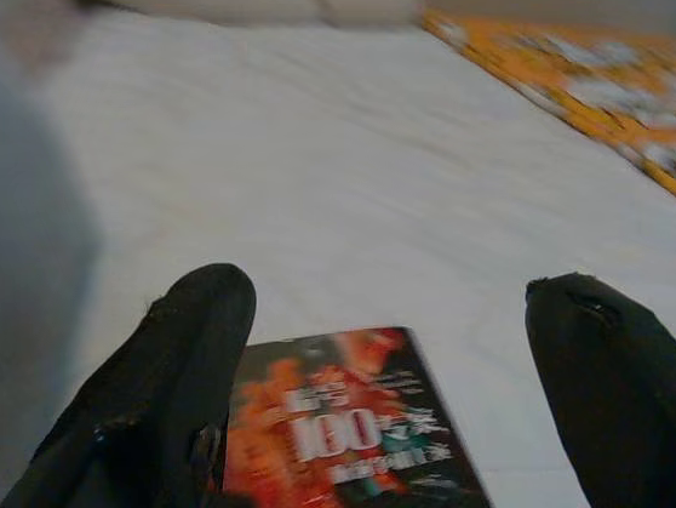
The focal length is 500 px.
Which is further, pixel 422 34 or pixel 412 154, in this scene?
pixel 422 34

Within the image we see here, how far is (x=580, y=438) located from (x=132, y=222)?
15.92 inches

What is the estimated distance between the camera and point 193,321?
0.074 metres

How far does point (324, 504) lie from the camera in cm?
23.2

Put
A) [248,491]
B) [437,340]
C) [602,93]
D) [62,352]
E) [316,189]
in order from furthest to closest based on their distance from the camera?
[602,93] > [316,189] > [437,340] > [62,352] > [248,491]

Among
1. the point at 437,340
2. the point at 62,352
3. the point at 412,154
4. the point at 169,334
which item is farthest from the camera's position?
the point at 412,154

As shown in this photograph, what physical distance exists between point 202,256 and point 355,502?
228mm

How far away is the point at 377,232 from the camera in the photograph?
0.446 meters

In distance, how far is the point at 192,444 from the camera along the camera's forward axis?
6.9cm

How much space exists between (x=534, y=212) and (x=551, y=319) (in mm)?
452

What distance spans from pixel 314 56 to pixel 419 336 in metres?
0.639

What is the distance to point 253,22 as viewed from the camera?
0.947 m

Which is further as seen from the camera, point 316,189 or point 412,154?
point 412,154

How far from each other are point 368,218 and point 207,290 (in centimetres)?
38.1

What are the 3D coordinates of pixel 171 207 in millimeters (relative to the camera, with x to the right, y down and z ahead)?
(-149, -40, 441)

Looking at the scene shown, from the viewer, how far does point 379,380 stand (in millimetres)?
290

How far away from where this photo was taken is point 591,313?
0.257ft

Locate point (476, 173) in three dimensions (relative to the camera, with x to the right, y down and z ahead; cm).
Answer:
(15.9, -9.1, 56.3)

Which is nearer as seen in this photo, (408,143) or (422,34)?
(408,143)

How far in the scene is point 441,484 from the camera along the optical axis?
246 mm

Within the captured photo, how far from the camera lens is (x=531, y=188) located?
21.71 inches

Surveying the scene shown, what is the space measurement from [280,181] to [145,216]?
136 mm

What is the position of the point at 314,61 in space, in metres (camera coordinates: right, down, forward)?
(-0.040, -0.322, 0.826)
